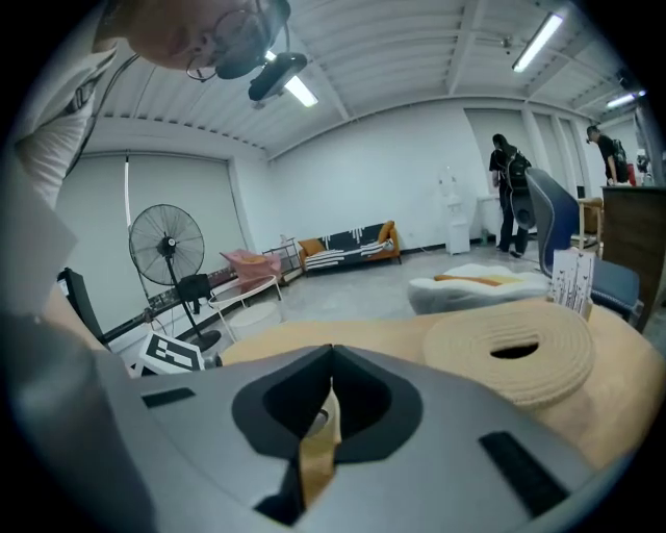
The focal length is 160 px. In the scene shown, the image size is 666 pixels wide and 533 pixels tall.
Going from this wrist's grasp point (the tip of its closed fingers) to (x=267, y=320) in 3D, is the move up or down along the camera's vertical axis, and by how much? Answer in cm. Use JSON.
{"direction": "down", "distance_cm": 42.1}

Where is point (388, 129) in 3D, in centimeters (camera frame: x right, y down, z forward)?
(97.2, -247.9, 222.6)

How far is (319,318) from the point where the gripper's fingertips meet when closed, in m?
1.404

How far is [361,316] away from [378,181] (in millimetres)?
2430

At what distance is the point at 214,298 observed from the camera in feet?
3.753

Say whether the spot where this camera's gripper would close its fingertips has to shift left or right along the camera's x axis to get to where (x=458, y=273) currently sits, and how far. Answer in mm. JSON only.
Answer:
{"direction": "right", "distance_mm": 892}

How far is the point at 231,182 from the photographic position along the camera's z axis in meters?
2.387

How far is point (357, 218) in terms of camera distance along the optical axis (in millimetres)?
2913

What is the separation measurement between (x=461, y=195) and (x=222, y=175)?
14.013ft

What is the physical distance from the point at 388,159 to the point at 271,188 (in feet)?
8.119

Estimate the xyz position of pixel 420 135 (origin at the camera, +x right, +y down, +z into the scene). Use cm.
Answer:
(151.7, -230.1, 208.0)

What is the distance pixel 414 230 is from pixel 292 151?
3.002 m

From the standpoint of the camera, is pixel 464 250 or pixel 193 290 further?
pixel 464 250

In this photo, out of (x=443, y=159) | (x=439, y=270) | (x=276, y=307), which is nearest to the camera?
(x=276, y=307)

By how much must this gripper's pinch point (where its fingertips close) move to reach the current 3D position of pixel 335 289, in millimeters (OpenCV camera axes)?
(11, 262, 1884)

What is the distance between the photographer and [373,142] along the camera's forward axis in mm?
2390

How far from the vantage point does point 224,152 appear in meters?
2.011

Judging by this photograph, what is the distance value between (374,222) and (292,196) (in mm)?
1824

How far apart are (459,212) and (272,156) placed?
148.03 inches

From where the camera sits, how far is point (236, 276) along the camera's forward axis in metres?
2.458

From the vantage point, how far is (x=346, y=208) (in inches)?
115.30

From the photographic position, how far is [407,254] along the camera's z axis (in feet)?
8.984

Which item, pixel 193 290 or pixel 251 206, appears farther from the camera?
pixel 251 206

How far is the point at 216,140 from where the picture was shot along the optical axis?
6.009 ft

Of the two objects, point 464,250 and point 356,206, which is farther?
point 356,206

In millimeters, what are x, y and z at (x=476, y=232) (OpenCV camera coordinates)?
(2538, -594, 2217)

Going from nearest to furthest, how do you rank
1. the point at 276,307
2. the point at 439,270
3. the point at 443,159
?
the point at 276,307
the point at 439,270
the point at 443,159
